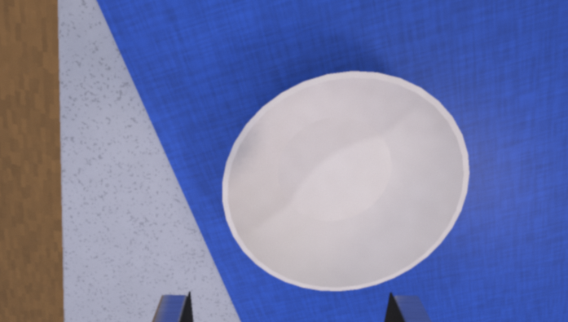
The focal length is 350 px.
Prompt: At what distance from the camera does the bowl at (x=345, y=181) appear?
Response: ~23.1 cm

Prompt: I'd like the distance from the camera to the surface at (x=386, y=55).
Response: ~20.5 cm

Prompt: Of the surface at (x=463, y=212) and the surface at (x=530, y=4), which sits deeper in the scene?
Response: the surface at (x=463, y=212)

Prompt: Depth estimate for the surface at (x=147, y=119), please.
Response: ~21.5 cm

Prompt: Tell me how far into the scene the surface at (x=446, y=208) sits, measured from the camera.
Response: ~21.0 cm

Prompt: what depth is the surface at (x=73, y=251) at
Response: ~24.9 cm

